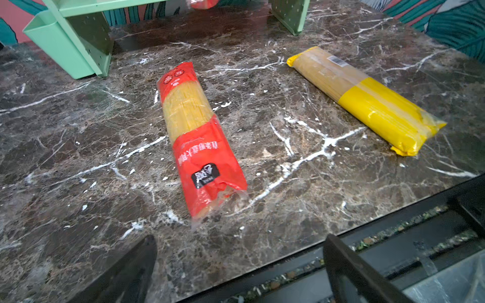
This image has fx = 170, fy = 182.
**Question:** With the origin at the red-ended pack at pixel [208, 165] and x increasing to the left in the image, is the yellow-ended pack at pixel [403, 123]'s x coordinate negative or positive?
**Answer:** negative

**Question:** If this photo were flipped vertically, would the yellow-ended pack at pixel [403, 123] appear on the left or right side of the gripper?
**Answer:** right

